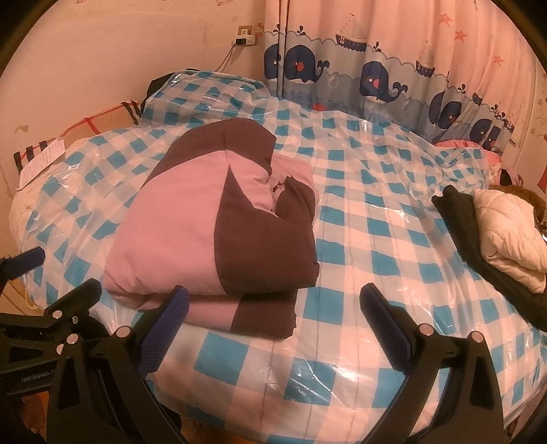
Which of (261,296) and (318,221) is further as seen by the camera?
(318,221)

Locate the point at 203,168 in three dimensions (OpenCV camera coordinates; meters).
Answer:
(-0.095, -0.077, 0.262)

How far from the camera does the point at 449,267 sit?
31.5 cm

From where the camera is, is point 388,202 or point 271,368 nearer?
point 271,368

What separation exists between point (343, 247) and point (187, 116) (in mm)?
730

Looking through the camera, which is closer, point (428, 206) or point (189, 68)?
point (428, 206)

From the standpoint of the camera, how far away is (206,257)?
192 mm

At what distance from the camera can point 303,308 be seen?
0.27 meters

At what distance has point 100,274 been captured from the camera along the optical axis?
0.850 ft

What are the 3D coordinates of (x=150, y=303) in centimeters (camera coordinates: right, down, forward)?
(-15.6, 9.9, 21.8)

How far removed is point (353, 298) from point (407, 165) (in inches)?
24.59

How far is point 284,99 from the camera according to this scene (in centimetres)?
81.8

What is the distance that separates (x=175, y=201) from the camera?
0.23 m

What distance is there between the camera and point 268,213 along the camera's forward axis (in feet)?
0.81

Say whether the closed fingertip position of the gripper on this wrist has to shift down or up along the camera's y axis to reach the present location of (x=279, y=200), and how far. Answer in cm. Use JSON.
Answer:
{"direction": "up", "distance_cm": 7.3}

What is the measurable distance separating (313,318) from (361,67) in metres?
1.14

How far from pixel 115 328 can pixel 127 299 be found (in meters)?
0.07

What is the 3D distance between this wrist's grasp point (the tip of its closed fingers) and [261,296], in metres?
0.11

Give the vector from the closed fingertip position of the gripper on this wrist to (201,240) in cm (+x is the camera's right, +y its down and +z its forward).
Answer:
(-7.4, -2.1, 7.3)

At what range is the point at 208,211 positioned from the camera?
224mm

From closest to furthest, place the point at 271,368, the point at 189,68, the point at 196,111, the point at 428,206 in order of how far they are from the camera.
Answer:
the point at 271,368
the point at 428,206
the point at 196,111
the point at 189,68

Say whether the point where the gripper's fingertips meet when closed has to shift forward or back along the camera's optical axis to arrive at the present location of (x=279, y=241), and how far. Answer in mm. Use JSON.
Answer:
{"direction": "forward", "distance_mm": 75}

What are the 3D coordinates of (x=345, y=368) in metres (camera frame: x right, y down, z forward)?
(0.089, 0.179, 0.205)

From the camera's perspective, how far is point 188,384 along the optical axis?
0.18 metres

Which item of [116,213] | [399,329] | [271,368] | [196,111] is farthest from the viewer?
[196,111]

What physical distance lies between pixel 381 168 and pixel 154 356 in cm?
76.3

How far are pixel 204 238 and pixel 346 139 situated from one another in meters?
0.72
